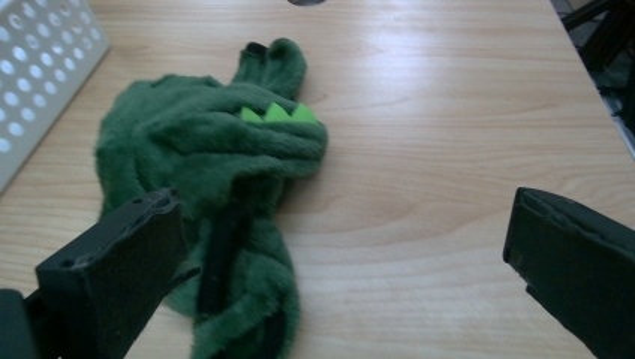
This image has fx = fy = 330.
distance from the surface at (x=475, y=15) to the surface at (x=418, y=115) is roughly 16 centimeters
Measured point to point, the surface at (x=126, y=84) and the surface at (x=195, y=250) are 20 centimeters apart.
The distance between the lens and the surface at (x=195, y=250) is 17 centimeters.
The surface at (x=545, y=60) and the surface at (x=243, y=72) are 26 centimeters apart.
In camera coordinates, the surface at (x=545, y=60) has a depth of 28 centimeters.
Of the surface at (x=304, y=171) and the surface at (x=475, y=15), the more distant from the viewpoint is the surface at (x=475, y=15).
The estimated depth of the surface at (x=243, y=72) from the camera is 26 centimeters.
